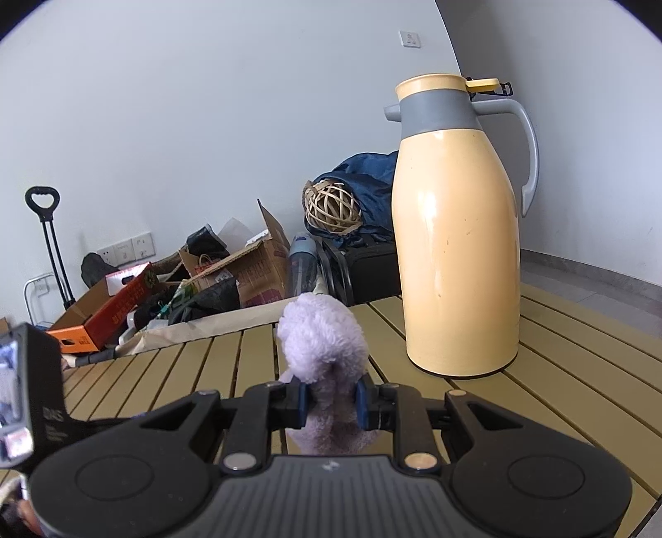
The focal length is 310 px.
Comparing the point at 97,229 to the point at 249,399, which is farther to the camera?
the point at 97,229

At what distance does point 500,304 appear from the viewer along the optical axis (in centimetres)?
27.5

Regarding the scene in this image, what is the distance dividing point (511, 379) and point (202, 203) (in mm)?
1059

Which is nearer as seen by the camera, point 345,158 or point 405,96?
point 405,96

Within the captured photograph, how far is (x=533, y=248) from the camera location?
2.104 meters

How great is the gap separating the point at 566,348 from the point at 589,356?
35mm

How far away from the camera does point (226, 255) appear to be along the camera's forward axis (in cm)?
95.2

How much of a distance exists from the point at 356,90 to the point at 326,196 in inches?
19.65

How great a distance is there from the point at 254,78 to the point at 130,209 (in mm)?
673

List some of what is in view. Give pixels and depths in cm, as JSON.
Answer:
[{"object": "fluffy lilac cloth", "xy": [323, 339], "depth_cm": 11.7}, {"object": "tall cream-yellow thermos jug", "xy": [459, 232], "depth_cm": 25.6}]

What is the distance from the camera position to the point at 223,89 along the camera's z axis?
0.896 meters

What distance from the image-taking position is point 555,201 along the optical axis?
1757 mm

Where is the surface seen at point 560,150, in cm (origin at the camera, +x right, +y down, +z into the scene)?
(162.4, -105.6, 155.1)

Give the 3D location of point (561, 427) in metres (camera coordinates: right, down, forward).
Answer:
(0.196, 0.111, 0.192)

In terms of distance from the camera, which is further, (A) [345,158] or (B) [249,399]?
(A) [345,158]

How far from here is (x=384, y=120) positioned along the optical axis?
1044 millimetres

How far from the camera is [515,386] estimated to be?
264 mm

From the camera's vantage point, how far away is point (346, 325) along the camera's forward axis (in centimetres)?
12.3
